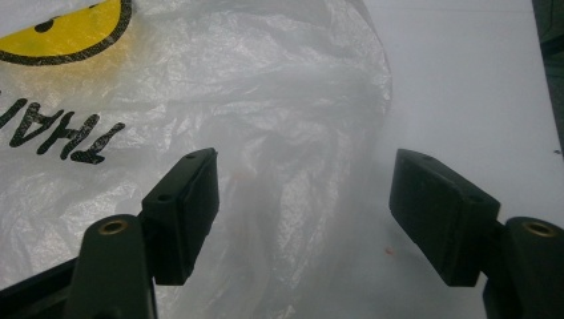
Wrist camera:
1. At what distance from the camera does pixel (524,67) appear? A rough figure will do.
6 in
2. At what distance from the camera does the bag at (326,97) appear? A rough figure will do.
5 in
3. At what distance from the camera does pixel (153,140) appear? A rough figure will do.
5 in
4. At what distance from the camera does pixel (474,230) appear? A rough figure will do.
3 in
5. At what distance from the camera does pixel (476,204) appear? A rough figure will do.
3 in
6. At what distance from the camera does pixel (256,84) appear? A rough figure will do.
6 in
